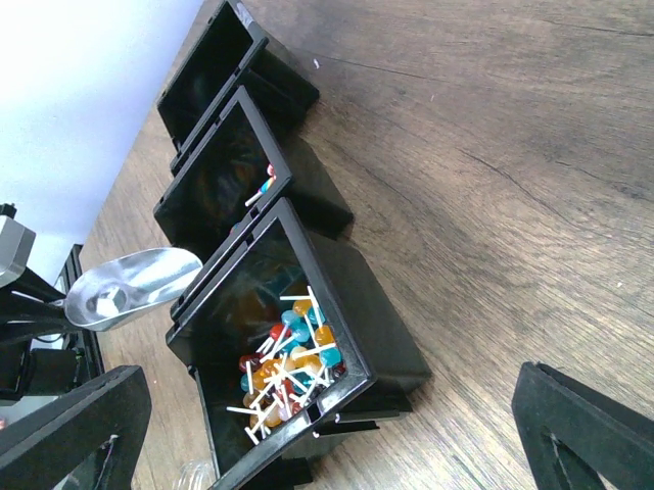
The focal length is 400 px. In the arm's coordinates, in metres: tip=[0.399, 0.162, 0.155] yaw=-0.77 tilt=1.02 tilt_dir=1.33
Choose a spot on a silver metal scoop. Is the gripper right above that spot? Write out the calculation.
Silver metal scoop: at (121, 290)
Where the gripper would land: (513, 397)
Gap right in the picture ≈ -0.295 m
Gap up in the picture ≈ 0.089 m
Picture right, in the arm's axes = (cos(yaw), sin(yaw)) = (cos(-0.77), sin(-0.77)) = (0.718, -0.696)
Picture up, in the arm's axes = (-sin(yaw), cos(yaw)) = (0.696, 0.718)
Move = gap right × picture right + gap up × picture up = -0.295 × (0.718, -0.696) + 0.089 × (0.696, 0.718) = (-0.150, 0.269) m
New position = tip + move = (0.399, 0.162) + (-0.150, 0.269) = (0.249, 0.431) m
Distance to move = √((-0.150)² + 0.269²) = 0.308 m
Lined up (within 0.02 m)? 0.308 ≥ 0.02, so no
